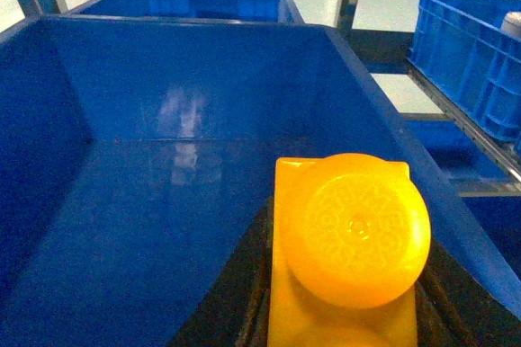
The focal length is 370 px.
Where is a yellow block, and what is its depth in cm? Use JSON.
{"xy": [351, 248], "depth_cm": 6.3}
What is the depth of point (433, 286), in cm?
6.7
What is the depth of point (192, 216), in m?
0.404
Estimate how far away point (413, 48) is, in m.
0.929
